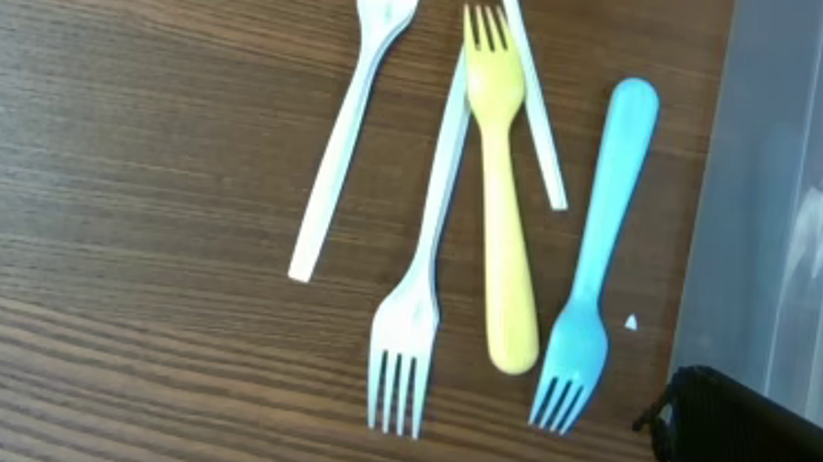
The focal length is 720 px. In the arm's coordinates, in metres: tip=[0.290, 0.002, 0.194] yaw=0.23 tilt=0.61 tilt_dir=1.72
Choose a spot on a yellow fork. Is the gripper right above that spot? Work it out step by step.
Yellow fork: at (495, 65)
Spot straight below the gripper: (299, 299)
Error right in the picture: about 0.084 m
Error up in the picture: about 0.100 m
Picture right, in the arm's axes = (cos(yaw), sin(yaw)) = (cos(0.23), sin(0.23)) = (0.974, 0.228)
Picture up, in the arm's axes = (-sin(yaw), cos(yaw)) = (-0.228, 0.974)
Move = error right * picture right + error up * picture up = 0.084 * (0.974, 0.228) + 0.100 * (-0.228, 0.974) = (0.059, 0.117) m
Goal = tip + move = (0.290, 0.002) + (0.059, 0.117) = (0.349, 0.119) m
Distance to move = sqrt(0.059^2 + 0.117^2) = 0.131 m
Lined up (within 0.02 m)? 0.131 >= 0.02, so no
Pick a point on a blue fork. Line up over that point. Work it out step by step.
Blue fork: at (575, 363)
Spot straight below the gripper: (299, 299)
Error right in the picture: about 0.115 m
Error up in the picture: about -0.025 m
Picture right, in the arm's axes = (cos(yaw), sin(yaw)) = (cos(0.23), sin(0.23)) = (0.974, 0.228)
Picture up, in the arm's axes = (-sin(yaw), cos(yaw)) = (-0.228, 0.974)
Move = error right * picture right + error up * picture up = 0.115 * (0.974, 0.228) + (-0.025) * (-0.228, 0.974) = (0.118, 0.002) m
Goal = tip + move = (0.290, 0.002) + (0.118, 0.002) = (0.408, 0.004) m
Distance to move = sqrt(0.118^2 + 0.002^2) = 0.118 m
Lined up to begin with (within 0.02 m)? 0.118 >= 0.02, so no
